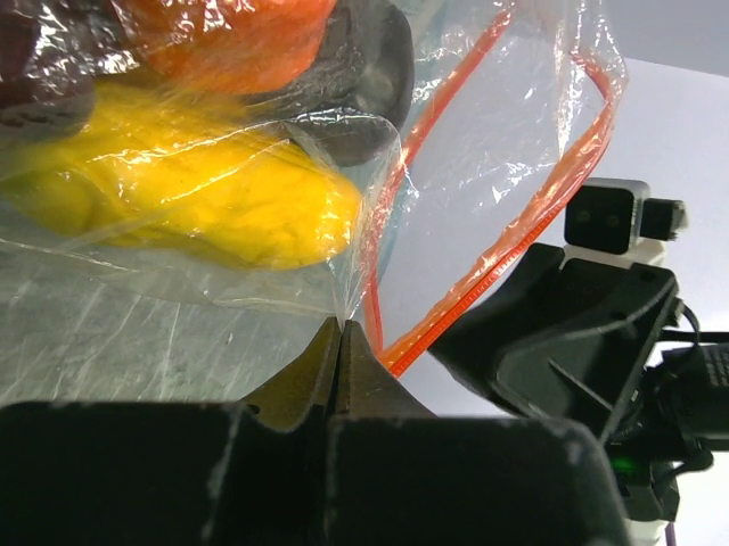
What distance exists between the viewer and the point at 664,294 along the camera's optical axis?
0.739ft

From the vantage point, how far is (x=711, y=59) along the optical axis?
735 mm

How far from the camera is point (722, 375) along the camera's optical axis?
0.853 feet

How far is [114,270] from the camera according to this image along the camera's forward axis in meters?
0.210

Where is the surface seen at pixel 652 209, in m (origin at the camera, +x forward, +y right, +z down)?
(0.263, 0.172, -0.039)

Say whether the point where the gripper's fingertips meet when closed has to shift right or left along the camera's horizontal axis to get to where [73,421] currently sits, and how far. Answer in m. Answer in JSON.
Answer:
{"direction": "left", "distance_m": 0.016}

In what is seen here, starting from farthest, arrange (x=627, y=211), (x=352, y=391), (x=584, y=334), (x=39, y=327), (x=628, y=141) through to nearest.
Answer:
(x=628, y=141) > (x=627, y=211) > (x=584, y=334) > (x=39, y=327) > (x=352, y=391)

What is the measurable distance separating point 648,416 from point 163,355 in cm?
31.7

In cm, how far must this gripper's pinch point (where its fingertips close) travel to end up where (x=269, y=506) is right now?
9.9

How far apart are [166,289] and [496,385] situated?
7.42 inches

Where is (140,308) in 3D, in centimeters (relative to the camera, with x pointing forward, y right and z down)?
(24.0, -12.1, 1.8)

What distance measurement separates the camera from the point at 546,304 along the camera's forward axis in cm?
25.4

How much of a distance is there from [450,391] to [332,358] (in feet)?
2.427

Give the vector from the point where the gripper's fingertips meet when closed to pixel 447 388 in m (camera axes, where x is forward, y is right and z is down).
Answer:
(0.655, 0.158, 0.186)

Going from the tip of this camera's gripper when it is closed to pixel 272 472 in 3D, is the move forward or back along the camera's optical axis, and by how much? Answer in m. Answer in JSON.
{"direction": "back", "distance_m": 0.100}

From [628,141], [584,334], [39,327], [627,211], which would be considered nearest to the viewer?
[39,327]

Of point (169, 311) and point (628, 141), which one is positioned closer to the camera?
point (169, 311)

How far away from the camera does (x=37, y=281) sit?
0.566 feet

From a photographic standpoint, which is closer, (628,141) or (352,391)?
(352,391)

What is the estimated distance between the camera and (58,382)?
19.8 cm

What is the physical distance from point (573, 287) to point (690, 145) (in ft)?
2.373

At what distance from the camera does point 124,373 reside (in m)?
0.243

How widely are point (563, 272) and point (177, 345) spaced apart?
0.807ft

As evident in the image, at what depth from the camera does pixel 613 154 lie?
2.596 ft

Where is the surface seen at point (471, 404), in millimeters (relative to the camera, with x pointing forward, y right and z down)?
(795, 193, 230)

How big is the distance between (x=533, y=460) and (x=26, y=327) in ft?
0.667

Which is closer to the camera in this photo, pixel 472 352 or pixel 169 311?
pixel 472 352
